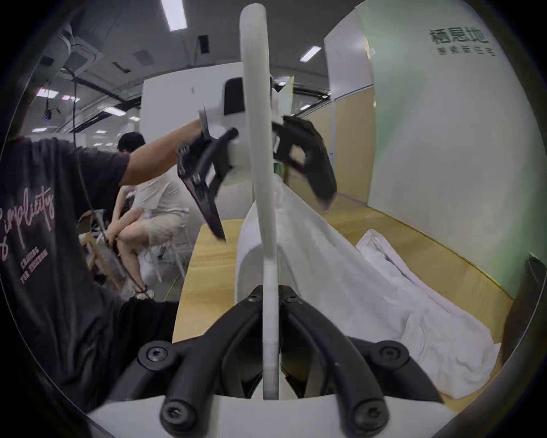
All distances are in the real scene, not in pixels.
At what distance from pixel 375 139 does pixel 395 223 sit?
0.43 m

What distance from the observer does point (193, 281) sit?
0.30m

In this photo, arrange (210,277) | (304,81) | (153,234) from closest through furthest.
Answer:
1. (210,277)
2. (153,234)
3. (304,81)

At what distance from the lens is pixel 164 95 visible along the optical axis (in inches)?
42.47

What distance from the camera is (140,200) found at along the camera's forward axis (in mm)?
920

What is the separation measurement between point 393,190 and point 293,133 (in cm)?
69.2

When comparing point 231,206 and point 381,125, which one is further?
point 231,206

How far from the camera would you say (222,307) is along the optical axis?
0.793 ft

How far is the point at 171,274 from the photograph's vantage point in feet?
4.37

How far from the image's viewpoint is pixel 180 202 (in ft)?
3.71

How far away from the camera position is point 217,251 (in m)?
0.41

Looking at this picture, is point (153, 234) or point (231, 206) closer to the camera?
point (153, 234)

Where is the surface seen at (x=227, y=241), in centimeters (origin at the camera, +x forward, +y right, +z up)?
(45.6, -13.3, -6.3)

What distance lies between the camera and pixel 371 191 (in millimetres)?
734

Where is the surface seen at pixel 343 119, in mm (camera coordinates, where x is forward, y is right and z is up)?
(854, 451, 644)

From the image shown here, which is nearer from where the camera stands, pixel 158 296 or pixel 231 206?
pixel 158 296

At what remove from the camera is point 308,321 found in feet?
0.22

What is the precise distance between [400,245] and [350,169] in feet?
2.04

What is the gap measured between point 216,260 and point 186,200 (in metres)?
1.01

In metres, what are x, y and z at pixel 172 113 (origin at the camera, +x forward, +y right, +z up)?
(1.174, -1.005, 1.054)

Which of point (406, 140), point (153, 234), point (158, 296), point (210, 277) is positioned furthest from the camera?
point (158, 296)

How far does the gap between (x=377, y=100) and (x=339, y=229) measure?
70.0 cm

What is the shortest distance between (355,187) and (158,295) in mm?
1713
